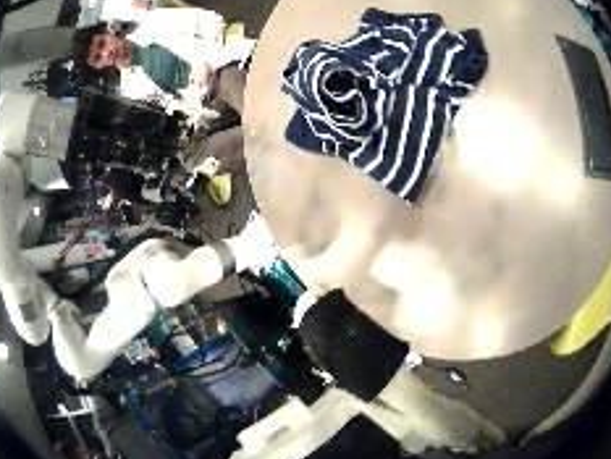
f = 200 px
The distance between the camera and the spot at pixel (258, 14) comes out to one hundred four centimetres.
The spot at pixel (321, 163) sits thirty-five centimetres from the camera.
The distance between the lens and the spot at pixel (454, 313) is twenty-eight centimetres.
